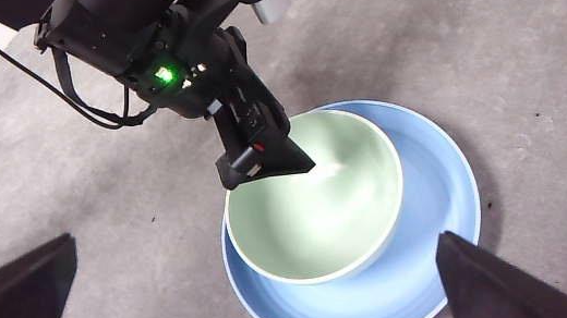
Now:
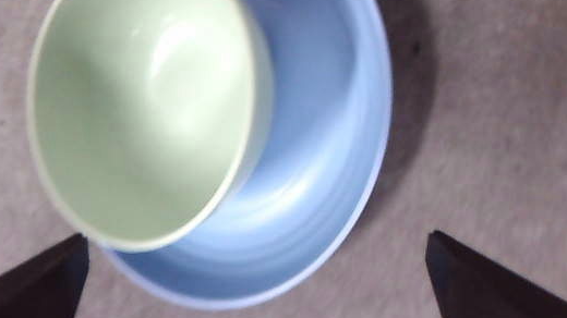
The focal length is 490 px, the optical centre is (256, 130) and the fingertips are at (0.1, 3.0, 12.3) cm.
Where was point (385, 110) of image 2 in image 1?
[475, 234]
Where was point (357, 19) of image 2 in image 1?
[454, 183]
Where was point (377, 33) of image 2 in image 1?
[471, 190]
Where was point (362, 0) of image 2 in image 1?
[463, 168]
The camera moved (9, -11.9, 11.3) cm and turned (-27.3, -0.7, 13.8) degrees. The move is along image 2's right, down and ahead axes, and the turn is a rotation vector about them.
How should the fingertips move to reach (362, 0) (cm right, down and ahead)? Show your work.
Match in image 1: (463, 168)
Lens distortion: small
Without the rotation = (463, 168) rotated by (27.3, 0.7, -13.8) degrees = (466, -135)
Disparity in y = -135 - 0 = -135 px
Pixels from centre = -135 - 130 = -265 px
Depth = (focal length * move down - pixels from centre * move ahead) / disparity = (490 * (-11.9) - (-265) * 11.3) / (-135) = (-5831 - (-2994.5)) / (-135) = -2836.5 / (-135) = 21.0 cm
Right of the camera = (x - centre x) * depth / focal length = (362 - 256) * 21.0 / 490 = 4.5 cm
Down from the camera = (y - centre y) * depth / focal length = (0 - 130) * 21.0 / 490 = -5.6 cm
From the fingertips = (right, down, depth) - fingertips = (4.5, -5.6, 21.0) - (0.1, 3.0, 12.3) = (4.4, -8.6, 8.7) cm
If I closed now, would that point be between the fingertips? no
